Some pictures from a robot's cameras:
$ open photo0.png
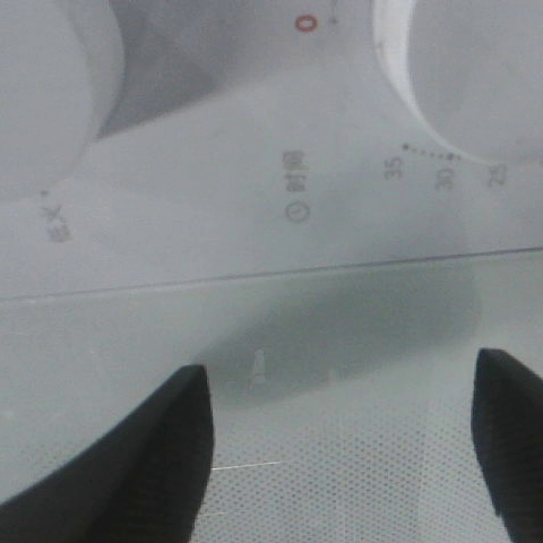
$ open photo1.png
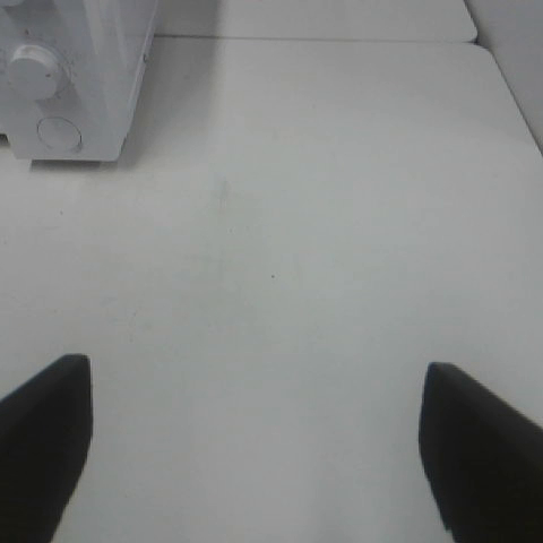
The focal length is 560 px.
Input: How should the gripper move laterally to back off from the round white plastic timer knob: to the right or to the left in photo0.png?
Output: left
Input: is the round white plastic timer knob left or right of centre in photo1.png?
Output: left
